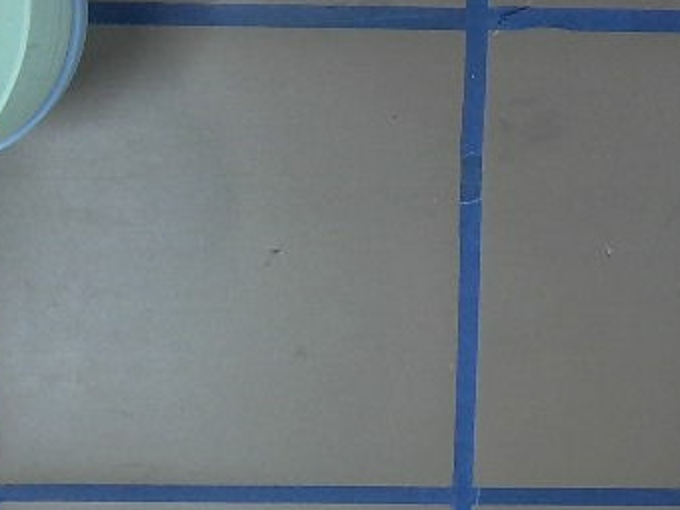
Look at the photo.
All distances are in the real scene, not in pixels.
The distance from the spot at pixel <565, 119> to the spot at pixel <461, 327> is 11.3cm.
The range from the camera to the spot at pixel <565, 119> is 42.6cm.
In this image, the depth of the spot at pixel <371, 31> is roughly 42.6cm.
distance from the spot at pixel <301, 53> to the spot at pixel <199, 93> is roughly 5.1cm
As the crow flies, the spot at pixel <273, 27> to the spot at pixel <417, 303> is 14.6cm.
From the look of it, the spot at pixel <417, 303> is 45.6cm from the camera.
From the lens, the spot at pixel <461, 327> is about 45.6cm away.
The range from the camera to the spot at pixel <273, 27> is 43.1cm.
